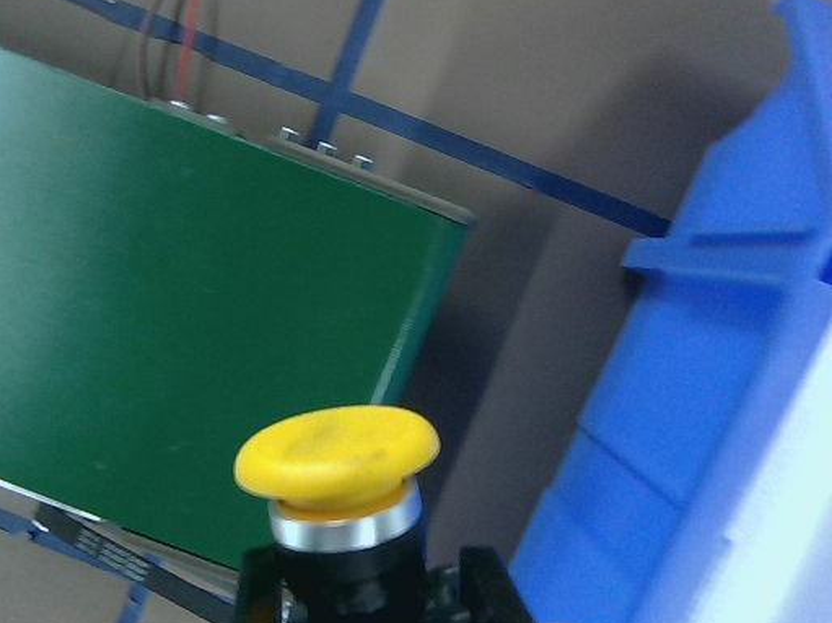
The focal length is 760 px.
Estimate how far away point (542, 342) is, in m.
0.35
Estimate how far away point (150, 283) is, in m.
0.28
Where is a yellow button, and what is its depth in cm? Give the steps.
Location: (334, 459)
Edges: (234, 469), (437, 452)
Size in pixels = √((437 - 234)² + (469 - 452)²) = 204 px
Real size ≈ 4.2 cm
Depth = focal length · real size / size in pixels = 760 · 4.2 / 204 = 15.6 cm
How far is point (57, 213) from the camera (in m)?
0.28
